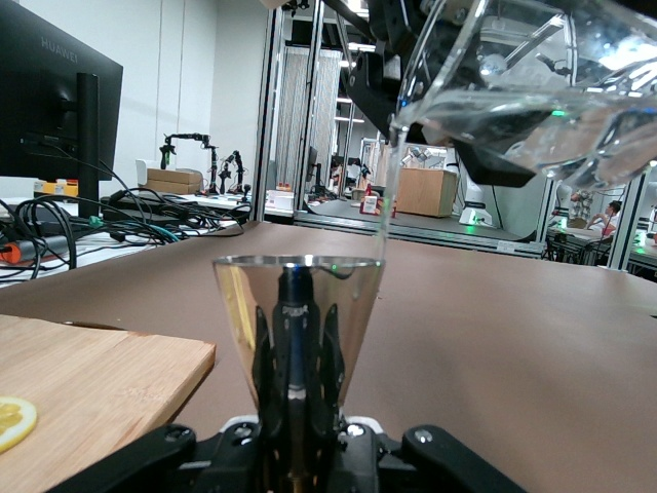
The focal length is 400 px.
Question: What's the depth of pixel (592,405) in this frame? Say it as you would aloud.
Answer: Fourteen inches.

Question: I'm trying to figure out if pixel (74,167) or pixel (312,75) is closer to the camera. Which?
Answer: Pixel (74,167).

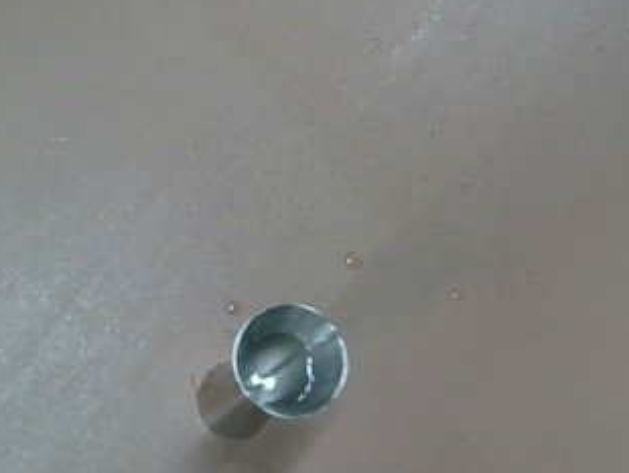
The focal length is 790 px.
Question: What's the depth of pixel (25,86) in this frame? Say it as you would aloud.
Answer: Eighteen inches.

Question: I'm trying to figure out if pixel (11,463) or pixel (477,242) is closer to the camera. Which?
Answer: Pixel (11,463).

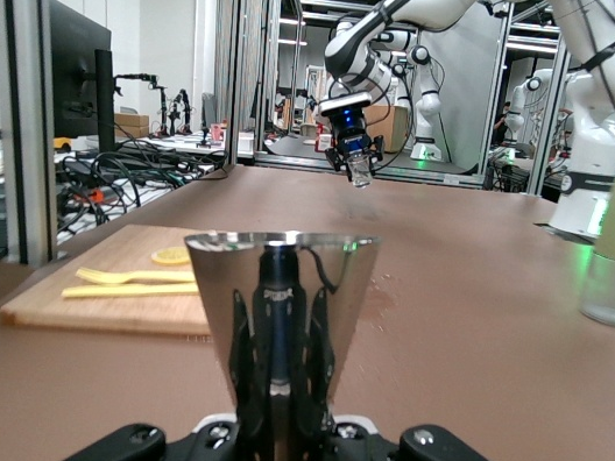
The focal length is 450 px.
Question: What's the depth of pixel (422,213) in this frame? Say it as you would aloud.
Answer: Forty-five inches.

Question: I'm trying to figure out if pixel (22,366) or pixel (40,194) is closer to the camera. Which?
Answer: Pixel (22,366).

